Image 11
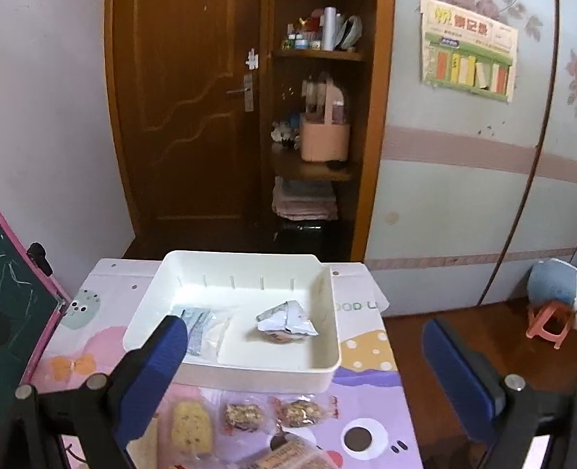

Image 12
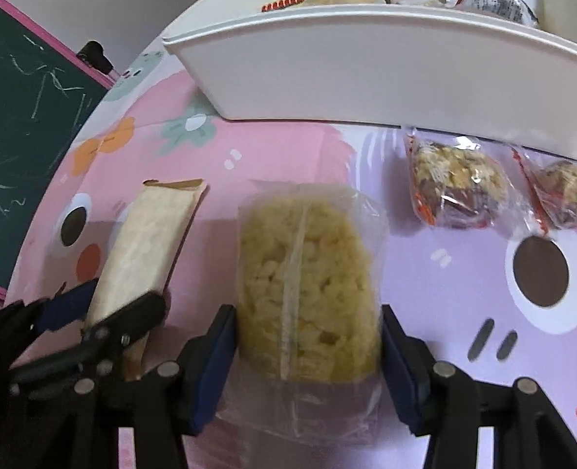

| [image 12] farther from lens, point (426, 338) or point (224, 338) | Point (426, 338) |
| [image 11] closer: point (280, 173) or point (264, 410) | Point (264, 410) |
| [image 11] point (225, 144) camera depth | 5 feet |
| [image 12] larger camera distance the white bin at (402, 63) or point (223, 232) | Point (223, 232) |
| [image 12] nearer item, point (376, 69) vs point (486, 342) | Point (486, 342) |
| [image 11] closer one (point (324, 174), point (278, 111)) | Point (324, 174) |
